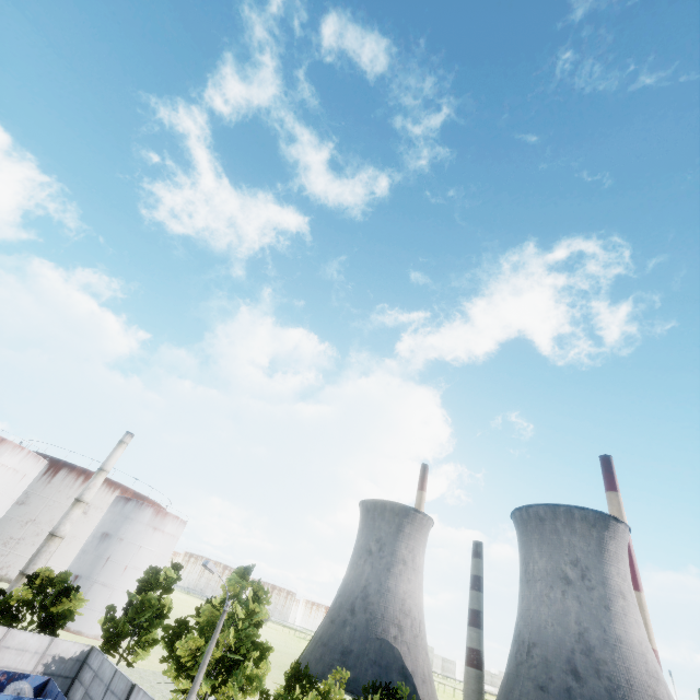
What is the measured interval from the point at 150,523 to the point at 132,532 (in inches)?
99.1

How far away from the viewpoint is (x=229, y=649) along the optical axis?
21.8 m

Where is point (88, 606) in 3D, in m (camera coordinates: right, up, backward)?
(-36.91, -36.14, -49.31)

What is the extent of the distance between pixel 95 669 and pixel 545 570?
80952mm

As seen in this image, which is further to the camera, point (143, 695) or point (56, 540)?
point (56, 540)

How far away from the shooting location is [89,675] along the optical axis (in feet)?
81.2

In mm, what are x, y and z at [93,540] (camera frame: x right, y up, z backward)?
(-40030, -29788, -54625)

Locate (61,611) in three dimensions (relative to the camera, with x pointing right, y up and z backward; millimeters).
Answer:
(-23262, -21143, -28250)

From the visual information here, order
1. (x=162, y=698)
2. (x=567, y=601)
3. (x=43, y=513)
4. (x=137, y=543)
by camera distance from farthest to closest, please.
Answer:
(x=43, y=513)
(x=567, y=601)
(x=137, y=543)
(x=162, y=698)

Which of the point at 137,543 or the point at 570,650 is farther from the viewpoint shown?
the point at 570,650

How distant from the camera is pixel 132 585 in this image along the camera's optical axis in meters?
53.0

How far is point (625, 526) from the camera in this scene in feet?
253

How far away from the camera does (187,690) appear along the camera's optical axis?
68.3 ft

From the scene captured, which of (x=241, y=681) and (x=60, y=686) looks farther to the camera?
(x=60, y=686)

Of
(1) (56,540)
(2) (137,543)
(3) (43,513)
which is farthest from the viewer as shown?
(3) (43,513)

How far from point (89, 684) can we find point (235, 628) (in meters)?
11.3

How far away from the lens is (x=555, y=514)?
78562 millimetres

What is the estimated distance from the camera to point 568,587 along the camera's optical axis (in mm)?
69875

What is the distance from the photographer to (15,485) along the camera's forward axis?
47.9 meters

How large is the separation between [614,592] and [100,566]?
91534mm

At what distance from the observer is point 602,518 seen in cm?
7581

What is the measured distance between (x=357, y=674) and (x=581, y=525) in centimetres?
5967

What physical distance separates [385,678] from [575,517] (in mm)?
55504
